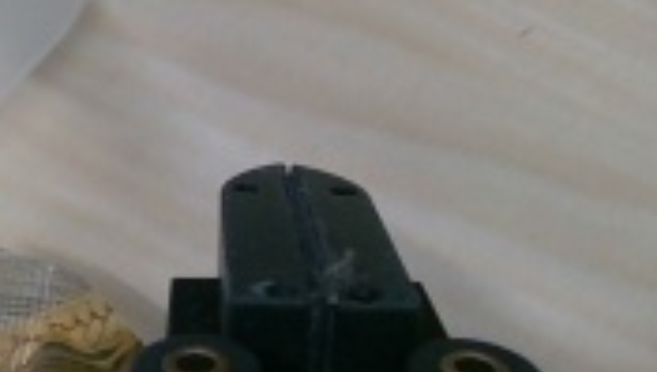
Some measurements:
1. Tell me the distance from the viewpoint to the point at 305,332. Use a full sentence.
Measured from the camera, the point at 305,332 is 7.7 cm away.
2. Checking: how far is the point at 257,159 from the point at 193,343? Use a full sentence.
The point at 193,343 lies at a distance from the point at 257,159 of about 8.0 cm.
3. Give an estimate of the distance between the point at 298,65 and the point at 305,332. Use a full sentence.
The vector from the point at 298,65 to the point at 305,332 has a length of 9.2 cm.
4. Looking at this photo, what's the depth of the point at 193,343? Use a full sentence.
The point at 193,343 has a depth from the camera of 7.3 cm.
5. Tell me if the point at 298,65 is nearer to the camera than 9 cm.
No.
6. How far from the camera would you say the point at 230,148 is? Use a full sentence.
The camera sees the point at 230,148 at a depth of 15.1 cm.
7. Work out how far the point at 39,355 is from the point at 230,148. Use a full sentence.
The real-world distance between the point at 39,355 and the point at 230,148 is approximately 5.7 cm.
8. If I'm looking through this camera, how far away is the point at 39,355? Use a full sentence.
The point at 39,355 appears at a camera distance of 10.6 cm.
